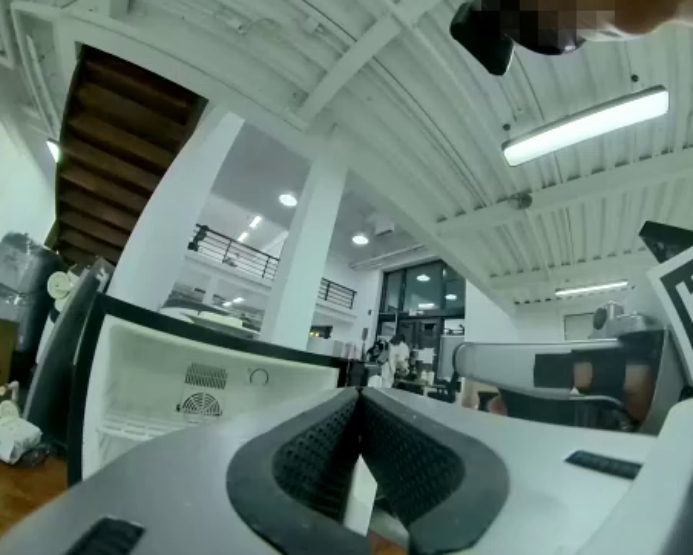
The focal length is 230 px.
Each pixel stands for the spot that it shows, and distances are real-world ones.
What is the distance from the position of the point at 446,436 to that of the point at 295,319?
52.17 inches

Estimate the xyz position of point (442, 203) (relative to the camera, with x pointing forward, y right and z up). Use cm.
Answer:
(241.5, 107.5, 84.3)

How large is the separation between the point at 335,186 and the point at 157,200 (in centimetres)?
123.5

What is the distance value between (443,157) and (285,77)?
1.488 m

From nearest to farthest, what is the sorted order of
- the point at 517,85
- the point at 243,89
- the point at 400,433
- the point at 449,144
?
the point at 400,433
the point at 517,85
the point at 243,89
the point at 449,144

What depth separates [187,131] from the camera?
1649 millimetres

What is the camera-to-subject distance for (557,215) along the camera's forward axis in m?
1.970

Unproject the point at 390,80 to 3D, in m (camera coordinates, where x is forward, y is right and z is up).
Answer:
(1.332, 0.296, 1.405)

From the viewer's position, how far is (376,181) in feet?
6.789

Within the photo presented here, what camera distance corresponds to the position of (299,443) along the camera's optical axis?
0.238ft

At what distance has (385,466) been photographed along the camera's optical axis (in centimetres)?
8.6

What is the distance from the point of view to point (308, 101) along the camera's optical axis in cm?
146.7

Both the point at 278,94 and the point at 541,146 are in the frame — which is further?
the point at 278,94

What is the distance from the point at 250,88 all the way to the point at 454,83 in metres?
1.461

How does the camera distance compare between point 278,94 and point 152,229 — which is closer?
point 152,229

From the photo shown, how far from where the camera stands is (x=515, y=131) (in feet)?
4.571

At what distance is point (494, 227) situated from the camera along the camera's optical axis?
2.517 metres

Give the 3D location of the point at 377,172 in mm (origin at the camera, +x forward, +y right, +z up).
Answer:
(2097, 296, 1014)

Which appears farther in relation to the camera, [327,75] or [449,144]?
[449,144]

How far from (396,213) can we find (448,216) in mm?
741

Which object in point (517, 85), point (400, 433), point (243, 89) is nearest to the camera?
point (400, 433)

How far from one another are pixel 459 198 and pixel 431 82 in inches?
51.53

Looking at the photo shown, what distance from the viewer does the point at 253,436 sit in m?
0.070
